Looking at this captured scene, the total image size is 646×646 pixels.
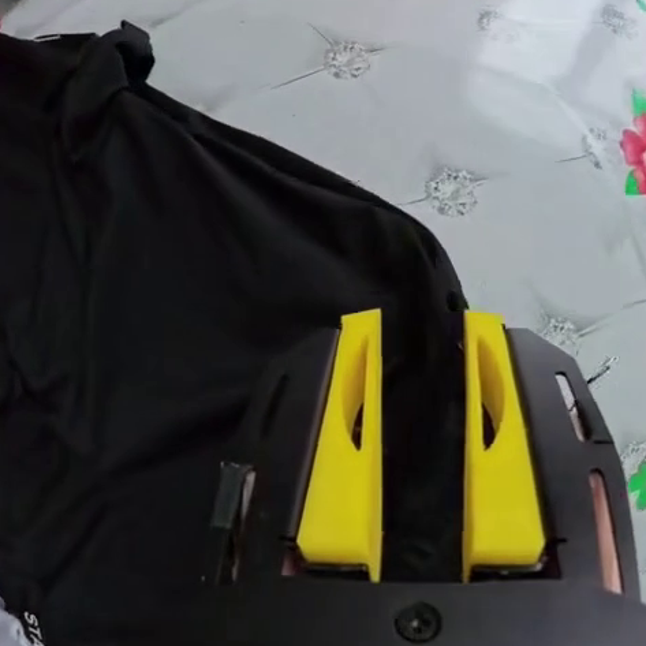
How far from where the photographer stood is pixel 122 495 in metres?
0.331

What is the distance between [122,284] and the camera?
0.321 metres

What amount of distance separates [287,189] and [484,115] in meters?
0.182

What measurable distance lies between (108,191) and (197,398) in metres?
0.200

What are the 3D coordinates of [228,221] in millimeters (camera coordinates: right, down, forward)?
(-77, -79, 300)

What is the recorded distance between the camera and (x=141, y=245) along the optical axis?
31.7 centimetres

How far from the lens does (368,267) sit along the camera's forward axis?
284 mm

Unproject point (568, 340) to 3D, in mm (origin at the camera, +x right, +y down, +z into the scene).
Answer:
(206, 15, 278)

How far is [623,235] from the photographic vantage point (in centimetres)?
26.7

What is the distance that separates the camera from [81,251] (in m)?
0.329

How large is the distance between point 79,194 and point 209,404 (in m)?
0.236

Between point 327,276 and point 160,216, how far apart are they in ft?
0.511

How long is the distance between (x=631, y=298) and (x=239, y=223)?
34.5 cm

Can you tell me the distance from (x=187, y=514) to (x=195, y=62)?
42.7cm

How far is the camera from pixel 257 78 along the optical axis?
0.319 meters

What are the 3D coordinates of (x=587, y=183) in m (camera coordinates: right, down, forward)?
(0.229, -0.127, 0.271)

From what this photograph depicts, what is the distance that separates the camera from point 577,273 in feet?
0.904

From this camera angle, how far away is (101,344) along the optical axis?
12.84 inches
